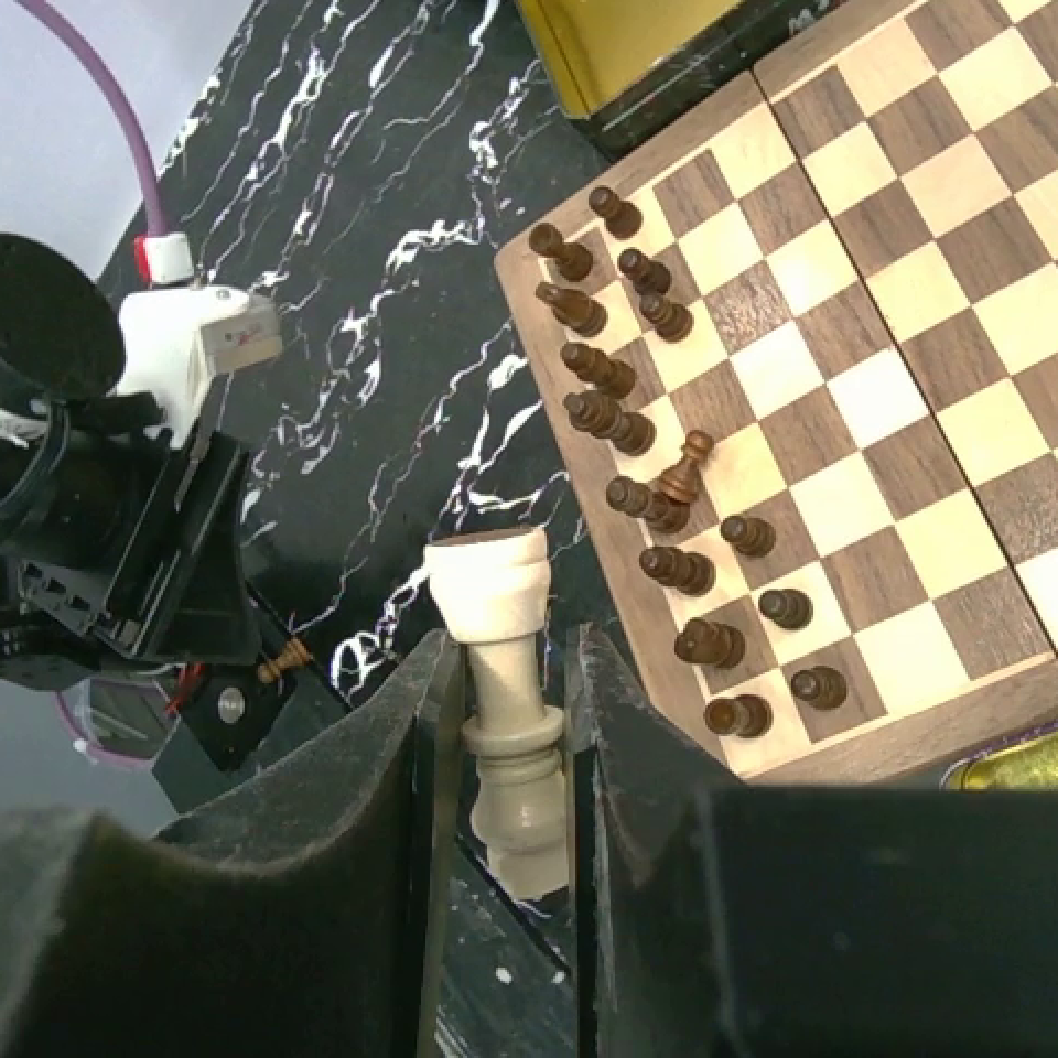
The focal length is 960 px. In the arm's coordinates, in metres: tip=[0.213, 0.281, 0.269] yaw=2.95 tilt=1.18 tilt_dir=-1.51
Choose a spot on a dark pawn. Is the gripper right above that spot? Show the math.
Dark pawn: pixel (818, 684)
Going straight down, the gripper lands at: (513, 651)
Offset right in the picture ≈ -0.013 m, after correcting for the viewing angle (in raw pixels, the point is right of the landing spot)
Offset up in the picture ≈ 0.011 m, after correcting for the viewing angle (in raw pixels, the point is below the landing spot)
Picture right, in the arm's axes = (cos(yaw), sin(yaw)) = (cos(2.95), sin(2.95)) = (-0.982, 0.190)
Picture up, in the arm's axes = (-sin(yaw), cos(yaw)) = (-0.190, -0.982)
Move = offset right · picture right + offset up · picture up = -0.013 · (-0.982, 0.190) + 0.011 · (-0.190, -0.982) = (0.011, -0.013) m
Target = tip + move = (0.213, 0.281) + (0.011, -0.013) = (0.224, 0.268) m
Distance to move = √(0.011² + (-0.013)²) = 0.017 m
Lined up (within 0.02 m)? 0.017 < 0.02, so yes
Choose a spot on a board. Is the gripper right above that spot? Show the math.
Board: pixel (962, 208)
Going straight down, the gripper lands at: (513, 651)
Offset right in the picture ≈ 0.050 m
Offset up in the picture ≈ 0.182 m
Picture right, in the arm's axes = (cos(yaw), sin(yaw)) = (cos(2.95), sin(2.95)) = (-0.982, 0.190)
Picture up, in the arm's axes = (-sin(yaw), cos(yaw)) = (-0.190, -0.982)
Move = offset right · picture right + offset up · picture up = 0.050 · (-0.982, 0.190) + 0.182 · (-0.190, -0.982) = (-0.084, -0.169) m
Target = tip + move = (0.213, 0.281) + (-0.084, -0.169) = (0.129, 0.112) m
Distance to move = √((-0.084)² + (-0.169)²) = 0.189 m
Lined up (within 0.02 m)? 0.189 ≥ 0.02, so no
